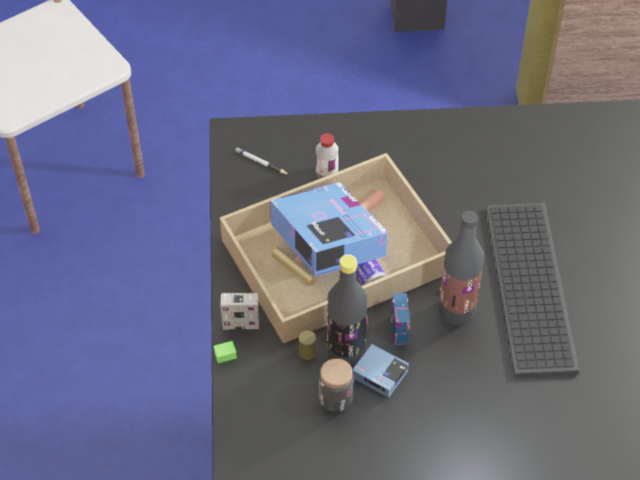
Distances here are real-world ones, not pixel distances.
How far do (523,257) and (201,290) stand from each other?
1372 mm

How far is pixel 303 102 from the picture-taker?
435.9 cm

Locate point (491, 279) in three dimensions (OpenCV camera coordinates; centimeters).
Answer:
(36.0, 8.3, 274.1)

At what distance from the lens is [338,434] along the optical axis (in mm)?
2511

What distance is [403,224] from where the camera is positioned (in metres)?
2.83

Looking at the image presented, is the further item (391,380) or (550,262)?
(550,262)

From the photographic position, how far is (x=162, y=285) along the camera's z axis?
3.89m

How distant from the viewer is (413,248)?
2.79m

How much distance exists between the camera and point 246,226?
280.3 centimetres

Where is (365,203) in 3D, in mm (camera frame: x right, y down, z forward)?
(99, -79, 2833)

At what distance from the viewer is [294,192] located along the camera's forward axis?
110.07 inches

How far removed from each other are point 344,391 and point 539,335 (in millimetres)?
433

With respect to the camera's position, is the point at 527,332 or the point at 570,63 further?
the point at 570,63

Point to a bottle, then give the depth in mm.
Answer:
[461,274], 2536 mm

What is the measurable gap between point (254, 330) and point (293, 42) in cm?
207.0

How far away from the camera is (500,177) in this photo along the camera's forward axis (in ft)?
9.57

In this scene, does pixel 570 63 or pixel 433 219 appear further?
pixel 570 63

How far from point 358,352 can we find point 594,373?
472 millimetres
